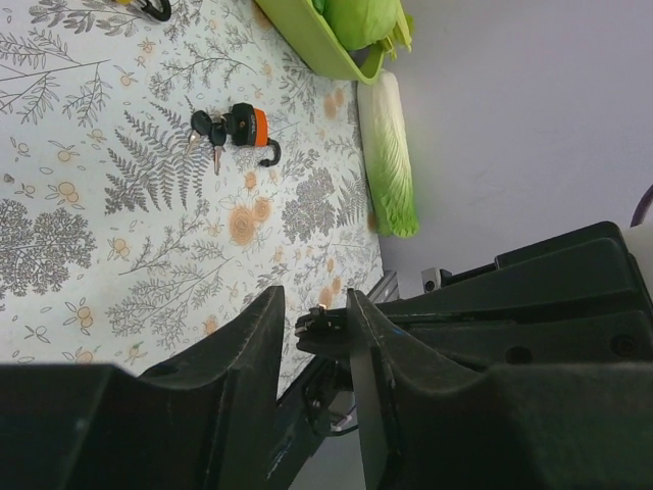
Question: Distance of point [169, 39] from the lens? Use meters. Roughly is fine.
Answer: about 0.37 meters

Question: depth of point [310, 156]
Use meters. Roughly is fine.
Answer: about 0.59 meters

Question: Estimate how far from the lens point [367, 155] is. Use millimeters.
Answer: about 729 millimeters

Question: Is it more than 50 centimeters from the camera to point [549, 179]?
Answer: yes

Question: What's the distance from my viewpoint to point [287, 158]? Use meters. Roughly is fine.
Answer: about 0.54 meters

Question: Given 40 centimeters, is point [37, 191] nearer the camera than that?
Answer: yes

